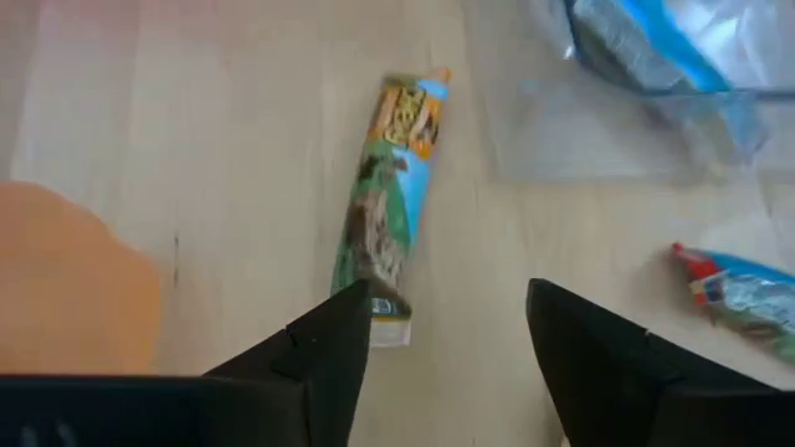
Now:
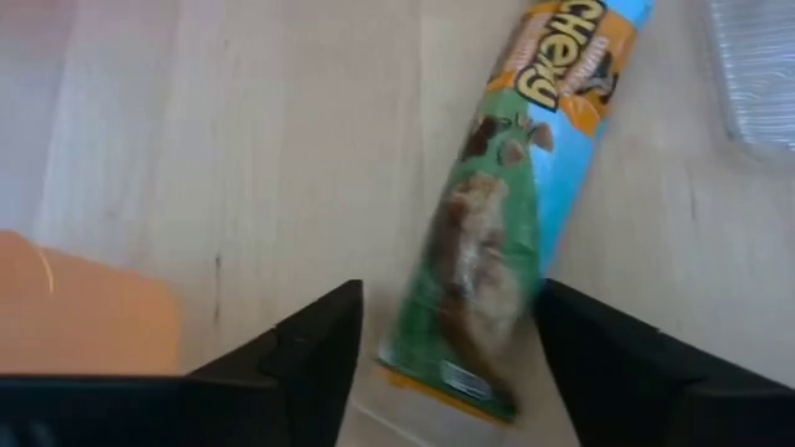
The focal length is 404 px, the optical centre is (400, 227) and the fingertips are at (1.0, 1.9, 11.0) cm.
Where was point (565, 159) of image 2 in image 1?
[415, 176]
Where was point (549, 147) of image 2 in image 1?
[406, 170]
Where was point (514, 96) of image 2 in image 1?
[384, 142]
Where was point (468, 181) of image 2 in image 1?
[365, 194]
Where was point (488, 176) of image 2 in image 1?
[376, 190]
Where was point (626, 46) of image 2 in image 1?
[439, 111]
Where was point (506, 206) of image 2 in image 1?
[387, 205]
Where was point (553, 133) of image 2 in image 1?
[407, 162]
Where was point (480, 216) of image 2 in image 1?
[374, 213]
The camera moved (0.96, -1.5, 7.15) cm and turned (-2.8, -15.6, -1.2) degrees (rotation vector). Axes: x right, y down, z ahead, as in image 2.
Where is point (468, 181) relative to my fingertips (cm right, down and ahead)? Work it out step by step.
In image 1: (365, 194)
Lens distortion: small
Corrected for the turn = (365, 194) rotated by (2.8, 15.6, 1.2) degrees = (477, 174)
Disparity in x = 477 − 468 = 9 px, too small to triangulate
Depth by eye ≈ 9.9 cm
Right of the camera = (x − centre x) × depth ÷ focal length = (468 − 400) × 9.9 ÷ 404 = 1.7 cm
Down from the camera = (y − centre y) × depth ÷ focal length = (181 − 227) × 9.9 ÷ 404 = -1.1 cm
From the fingertips = (right, down, depth) − fingertips = (1.7, -1.1, 9.9) − (1.0, 1.9, 11.0) = (0.7, -3.0, -1.1) cm
Between the fingers? no
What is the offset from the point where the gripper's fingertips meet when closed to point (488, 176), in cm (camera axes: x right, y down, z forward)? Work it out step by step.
In image 1: (376, 190)
Lens distortion: too large to triangulate
Depth by eye ≈ 9.8 cm
Right of the camera = (x − centre x) × depth ÷ focal length = (488 − 400) × 9.8 ÷ 404 = 2.1 cm
Down from the camera = (y − centre y) × depth ÷ focal length = (176 − 227) × 9.8 ÷ 404 = -1.2 cm
From the fingertips = (right, down, depth) − fingertips = (2.1, -1.2, 9.8) − (1.0, 1.9, 11.0) = (1.1, -3.1, -1.2) cm
Between the fingers? no
